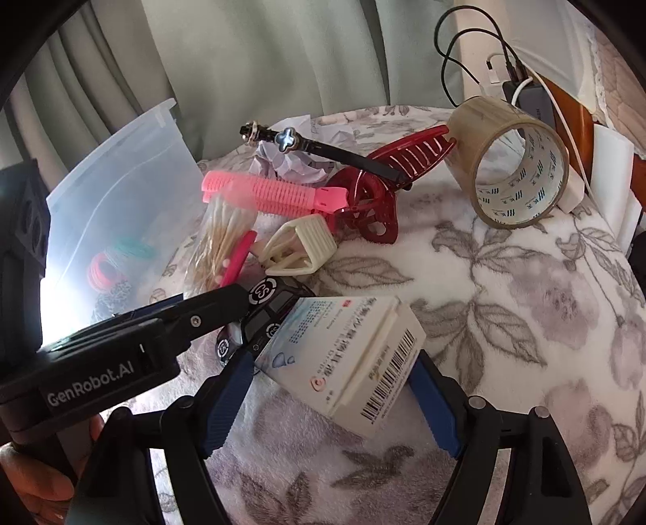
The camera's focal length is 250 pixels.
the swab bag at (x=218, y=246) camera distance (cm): 12.6
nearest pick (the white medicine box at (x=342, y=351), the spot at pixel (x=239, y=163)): white medicine box at (x=342, y=351)
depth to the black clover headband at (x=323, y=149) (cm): 13.5
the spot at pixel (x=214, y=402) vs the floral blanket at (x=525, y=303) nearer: spot at pixel (x=214, y=402)
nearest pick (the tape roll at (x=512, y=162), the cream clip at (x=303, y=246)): cream clip
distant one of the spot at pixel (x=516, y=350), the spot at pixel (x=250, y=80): spot at pixel (x=250, y=80)
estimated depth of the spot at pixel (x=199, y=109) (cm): 33.9
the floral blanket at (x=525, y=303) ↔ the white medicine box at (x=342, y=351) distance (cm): 10.7
